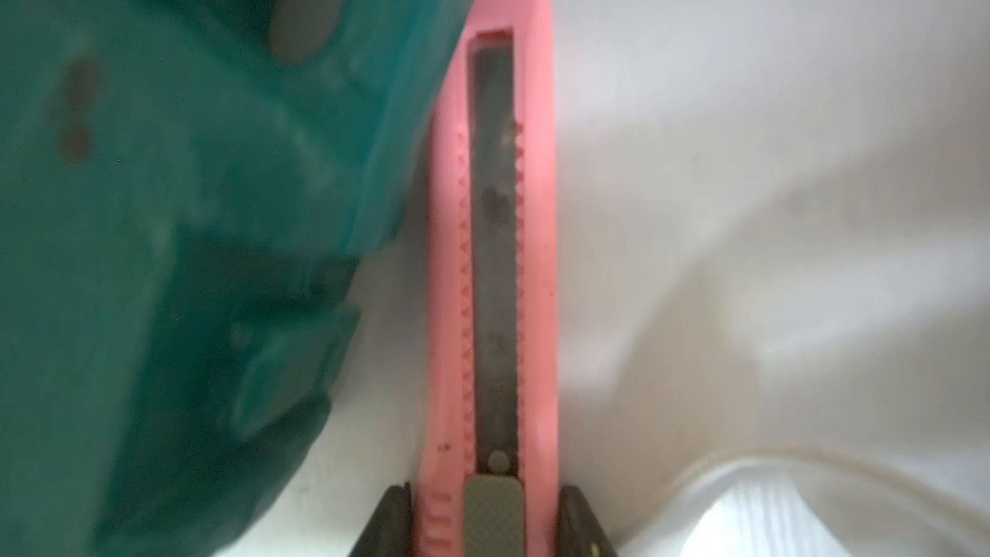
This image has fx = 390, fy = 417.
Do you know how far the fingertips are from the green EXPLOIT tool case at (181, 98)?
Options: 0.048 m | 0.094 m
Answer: 0.094 m
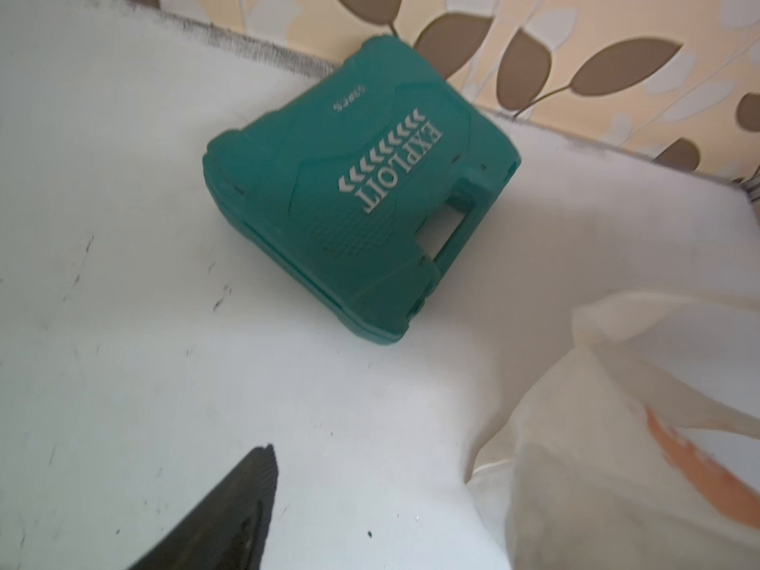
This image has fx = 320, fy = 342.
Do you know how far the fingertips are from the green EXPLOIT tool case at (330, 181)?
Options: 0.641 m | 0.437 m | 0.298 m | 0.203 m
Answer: 0.203 m
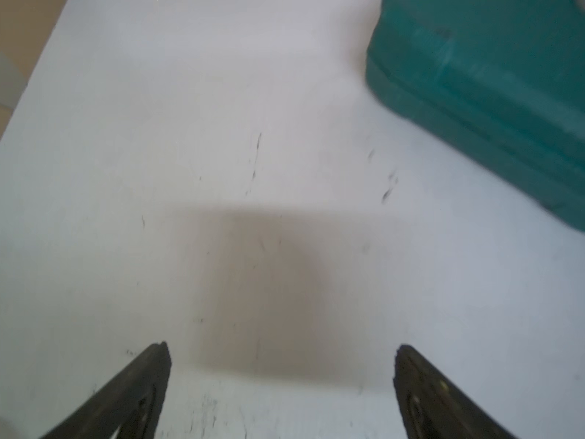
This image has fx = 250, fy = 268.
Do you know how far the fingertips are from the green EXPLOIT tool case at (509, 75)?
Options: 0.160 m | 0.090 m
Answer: 0.160 m
